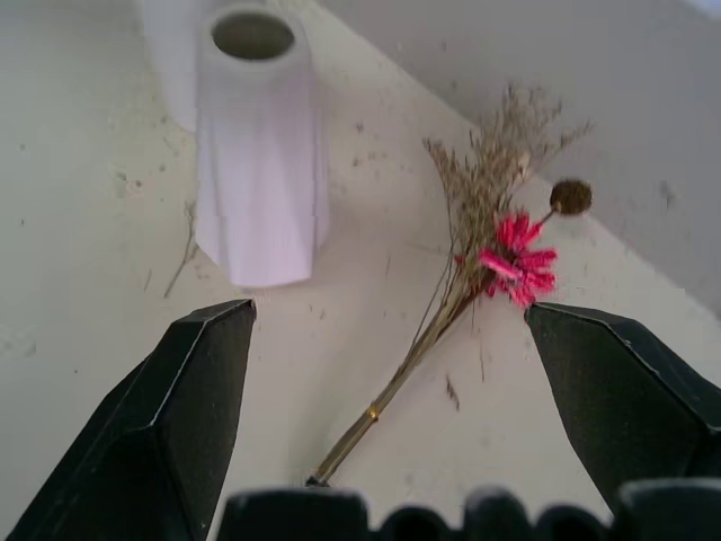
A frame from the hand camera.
Out of pixel (573, 267) and pixel (481, 397), which one is the farther away?
pixel (573, 267)
Give the depth of pixel (513, 163) relative to the camera. Round it.
30 cm
At what distance from the camera does the pink daisy at (518, 262) appear? Round it.
25 cm
How distant is pixel (404, 342) from the pink daisy at (518, 262)? Round it.
8 cm
Distance from camera to pixel (459, 130): does it exceed 64 cm? Reply YES or NO.
NO
From where this photo was taken, how far away is pixel (404, 342)? Round it.
28 cm
Depth estimate for pixel (38, 337), please. Round it.
24 cm
